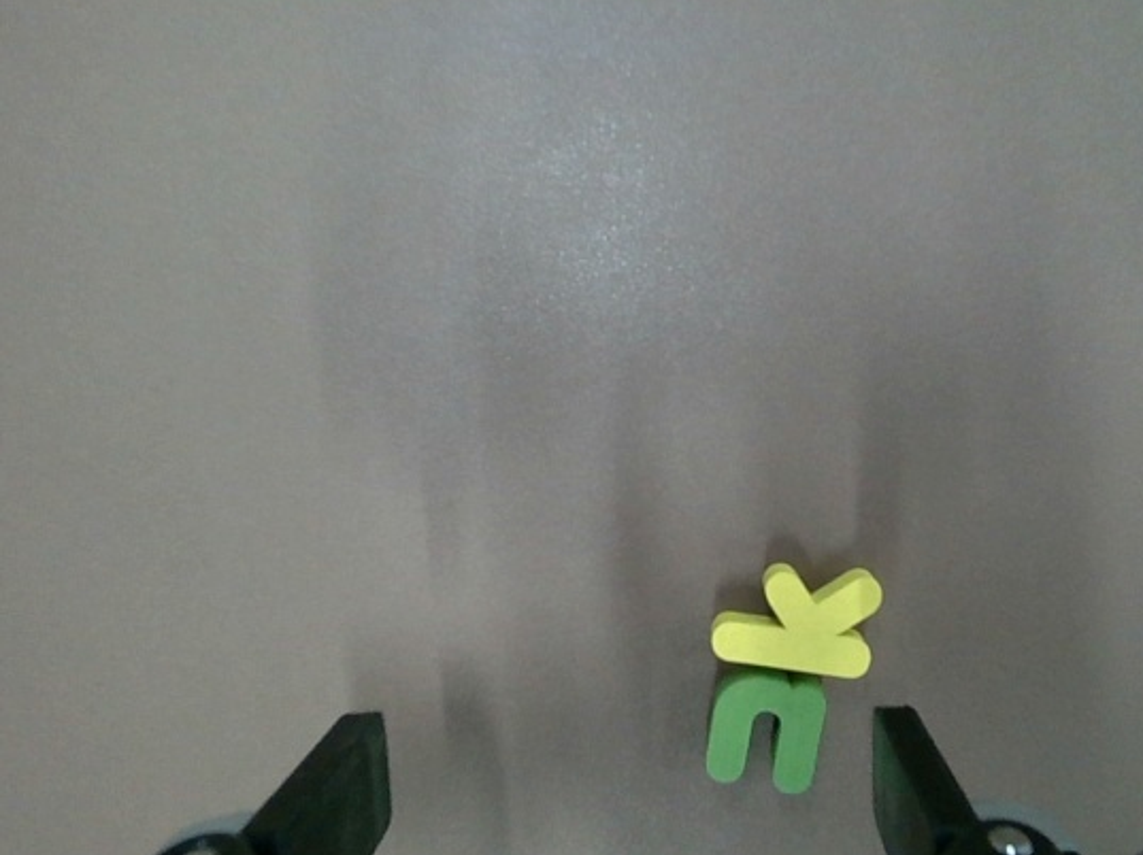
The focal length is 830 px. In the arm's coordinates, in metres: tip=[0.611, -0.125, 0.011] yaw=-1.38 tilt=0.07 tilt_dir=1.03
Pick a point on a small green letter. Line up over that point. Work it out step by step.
Small green letter: pixel (750, 694)
Spot straight below the gripper: (639, 688)
Offset right in the picture ~ 0.025 m
Offset up in the picture ~ 0.001 m
Picture right, in the arm's axes = (cos(yaw), sin(yaw)) = (cos(-1.38), sin(-1.38)) = (0.190, -0.982)
Picture up, in the arm's axes = (-sin(yaw), cos(yaw)) = (0.982, 0.190)
Move = offset right * picture right + offset up * picture up = 0.025 * (0.190, -0.982) + 0.001 * (0.982, 0.190) = (0.006, -0.024) m
Target = tip + move = (0.611, -0.125) + (0.006, -0.024) = (0.617, -0.149) m
Distance to move = sqrt(0.006**2 + (-0.024)**2) = 0.025 m
Lined up to begin with (within 0.02 m)? 0.025 >= 0.02, so no
